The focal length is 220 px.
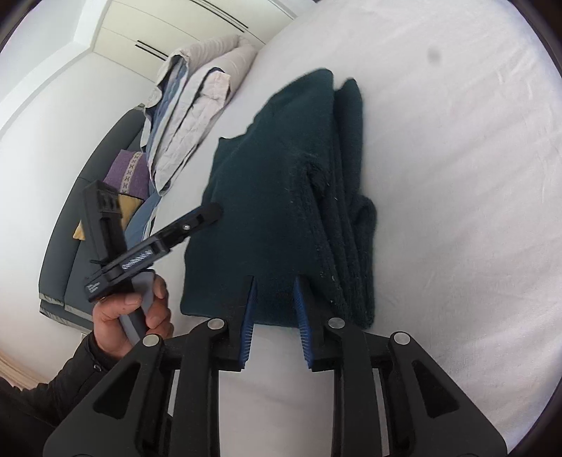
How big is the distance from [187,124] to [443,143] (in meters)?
0.904

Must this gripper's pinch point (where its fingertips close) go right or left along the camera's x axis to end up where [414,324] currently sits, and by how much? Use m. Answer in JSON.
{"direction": "right", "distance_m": 0.075}

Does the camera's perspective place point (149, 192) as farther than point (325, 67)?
Yes

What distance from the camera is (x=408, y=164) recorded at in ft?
0.434

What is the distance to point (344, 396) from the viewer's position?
4.5 cm

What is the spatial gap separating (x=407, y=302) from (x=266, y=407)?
13.8 centimetres

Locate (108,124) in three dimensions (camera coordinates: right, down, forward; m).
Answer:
(-1.829, -1.151, 1.641)

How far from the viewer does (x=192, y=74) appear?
0.675m

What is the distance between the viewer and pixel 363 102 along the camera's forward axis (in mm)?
188

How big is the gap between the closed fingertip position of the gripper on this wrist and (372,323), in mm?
61

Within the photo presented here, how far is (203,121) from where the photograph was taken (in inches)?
29.29

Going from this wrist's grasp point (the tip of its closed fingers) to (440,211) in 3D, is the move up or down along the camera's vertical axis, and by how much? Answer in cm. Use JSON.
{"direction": "up", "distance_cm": 4.8}

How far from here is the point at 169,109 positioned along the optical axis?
0.761 metres

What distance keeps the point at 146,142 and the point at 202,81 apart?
636mm

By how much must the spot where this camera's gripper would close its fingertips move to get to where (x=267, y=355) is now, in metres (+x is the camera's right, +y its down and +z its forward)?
(-0.009, 0.068, 0.033)

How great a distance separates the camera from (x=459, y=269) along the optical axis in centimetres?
8.6

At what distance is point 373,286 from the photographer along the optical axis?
12.3 cm

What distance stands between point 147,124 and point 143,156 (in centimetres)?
59.1

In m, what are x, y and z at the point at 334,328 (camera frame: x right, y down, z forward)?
(0.022, 0.037, 0.075)

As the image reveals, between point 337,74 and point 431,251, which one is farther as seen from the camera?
point 337,74

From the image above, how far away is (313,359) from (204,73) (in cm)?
89.1

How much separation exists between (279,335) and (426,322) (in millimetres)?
113

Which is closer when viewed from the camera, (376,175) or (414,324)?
(414,324)

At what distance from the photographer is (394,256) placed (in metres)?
0.121

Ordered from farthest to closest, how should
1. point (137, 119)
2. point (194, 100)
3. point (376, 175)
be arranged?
1. point (137, 119)
2. point (194, 100)
3. point (376, 175)

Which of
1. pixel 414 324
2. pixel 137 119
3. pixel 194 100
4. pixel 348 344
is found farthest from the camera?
pixel 137 119

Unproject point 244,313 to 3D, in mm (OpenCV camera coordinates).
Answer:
(-13, 34, 84)
